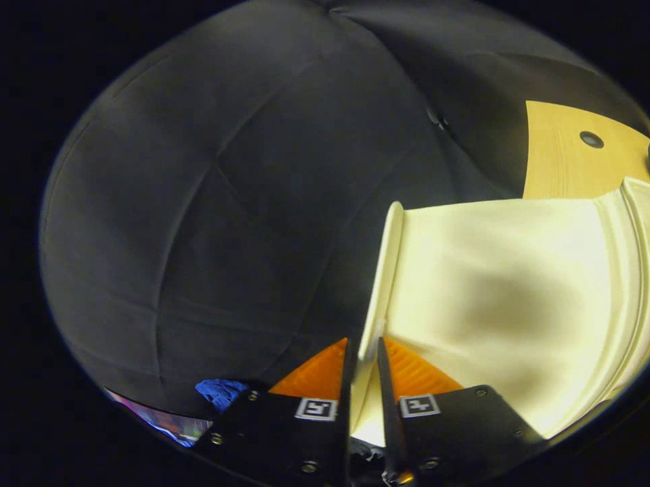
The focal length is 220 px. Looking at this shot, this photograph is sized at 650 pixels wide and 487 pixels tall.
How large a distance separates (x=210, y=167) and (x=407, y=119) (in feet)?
1.68

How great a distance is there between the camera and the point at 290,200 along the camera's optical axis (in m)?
0.46

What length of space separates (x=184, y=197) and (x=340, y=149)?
0.34 m

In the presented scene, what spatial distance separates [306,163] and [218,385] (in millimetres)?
739

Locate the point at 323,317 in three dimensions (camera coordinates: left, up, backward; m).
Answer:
(0.011, -0.247, -0.618)

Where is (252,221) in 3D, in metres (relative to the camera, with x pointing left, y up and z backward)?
(0.145, 0.050, -0.427)

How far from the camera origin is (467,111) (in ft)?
1.59

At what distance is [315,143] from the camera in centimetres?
43.0

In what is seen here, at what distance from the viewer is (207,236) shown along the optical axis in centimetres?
38.2

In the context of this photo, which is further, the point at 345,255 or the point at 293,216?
the point at 345,255

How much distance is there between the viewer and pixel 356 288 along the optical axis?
64.0 centimetres

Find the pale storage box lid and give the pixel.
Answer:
[506,284]

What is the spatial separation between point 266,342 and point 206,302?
0.23 metres

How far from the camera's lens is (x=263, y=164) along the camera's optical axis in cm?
39.7

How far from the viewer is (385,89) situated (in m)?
0.42

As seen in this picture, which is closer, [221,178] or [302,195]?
[221,178]

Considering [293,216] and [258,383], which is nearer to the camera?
[293,216]

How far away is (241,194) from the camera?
39.7cm
